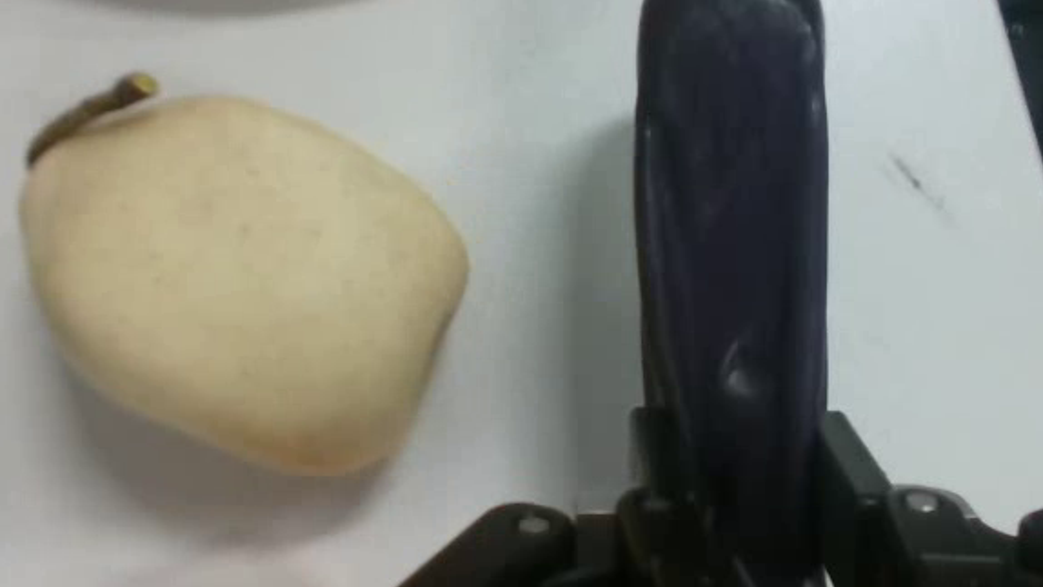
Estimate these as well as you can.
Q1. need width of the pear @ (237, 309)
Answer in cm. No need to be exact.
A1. 6 centimetres

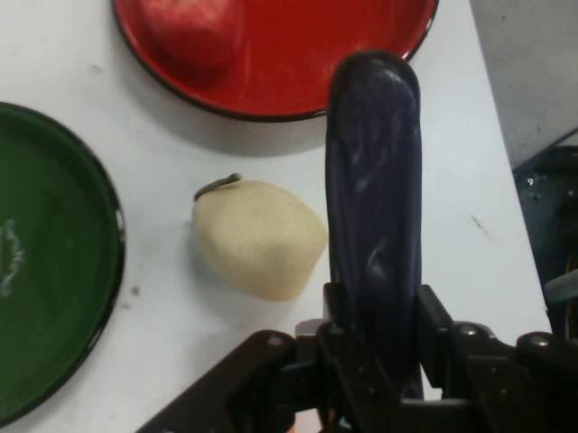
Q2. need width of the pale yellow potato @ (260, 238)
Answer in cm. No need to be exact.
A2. 9 centimetres

